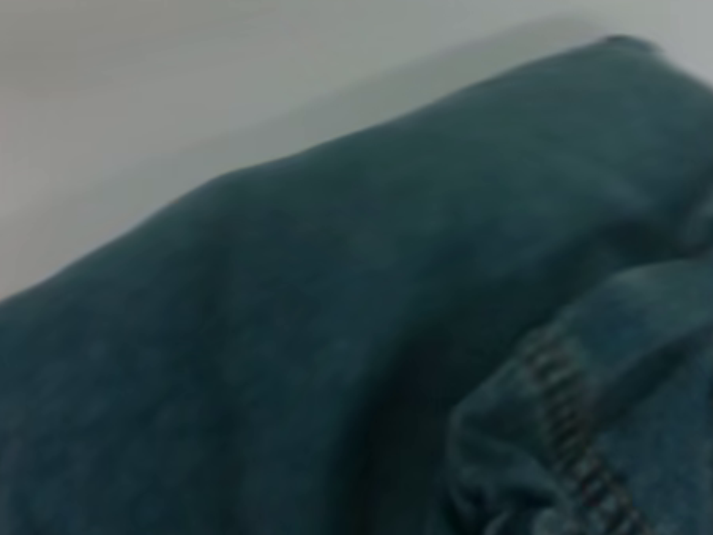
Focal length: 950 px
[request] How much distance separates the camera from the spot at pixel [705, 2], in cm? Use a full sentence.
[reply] Seen from the camera, the spot at pixel [705, 2] lies at a depth of 33.7 cm.
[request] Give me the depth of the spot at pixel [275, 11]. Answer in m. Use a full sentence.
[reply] Along the camera's viewing axis, the spot at pixel [275, 11] is 0.272 m out.
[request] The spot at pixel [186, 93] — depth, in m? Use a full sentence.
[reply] Looking through the camera, the spot at pixel [186, 93] is about 0.257 m away.
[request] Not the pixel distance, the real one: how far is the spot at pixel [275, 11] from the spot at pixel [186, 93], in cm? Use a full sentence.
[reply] A string stretched from the spot at pixel [275, 11] to the spot at pixel [186, 93] would measure 3.7 cm.
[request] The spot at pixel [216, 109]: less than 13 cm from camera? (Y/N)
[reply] N
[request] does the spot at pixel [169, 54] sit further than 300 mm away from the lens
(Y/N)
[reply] N
